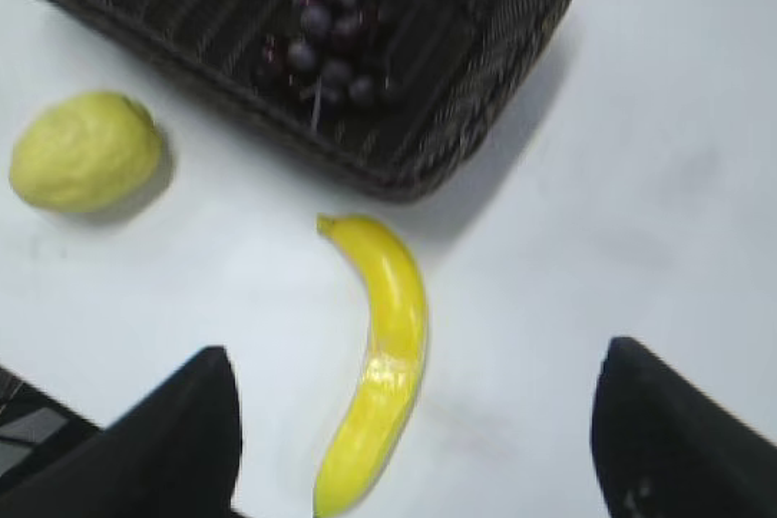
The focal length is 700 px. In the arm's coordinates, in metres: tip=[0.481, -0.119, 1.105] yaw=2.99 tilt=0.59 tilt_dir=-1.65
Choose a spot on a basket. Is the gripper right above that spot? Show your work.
Basket: at (440, 151)
Where the gripper would land: (437, 379)
Error right in the picture ≈ 0.003 m
Error up in the picture ≈ 0.113 m
Picture right, in the arm's axes = (cos(yaw), sin(yaw)) = (cos(2.99), sin(2.99)) = (-0.989, 0.151)
Picture up, in the arm's axes = (-sin(yaw), cos(yaw)) = (-0.151, -0.989)
Move = error right × picture right + error up × picture up = 0.003 × (-0.989, 0.151) + 0.113 × (-0.151, -0.989) = (-0.020, -0.111) m
New position = tip + move = (0.481, -0.119) + (-0.020, -0.111) = (0.461, -0.230) m
Length of the move = √((-0.020)² + (-0.111)²) = 0.113 m
Lined up (within 0.02 m)? 0.113 ≥ 0.02, so no
